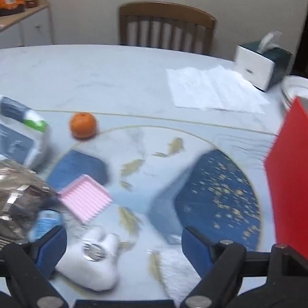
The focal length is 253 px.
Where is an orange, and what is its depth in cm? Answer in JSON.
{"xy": [82, 124], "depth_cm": 31.6}
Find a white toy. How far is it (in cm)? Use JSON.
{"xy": [93, 261], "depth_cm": 19.1}
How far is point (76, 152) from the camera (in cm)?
31.4
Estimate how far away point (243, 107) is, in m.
0.396
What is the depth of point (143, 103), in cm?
39.4
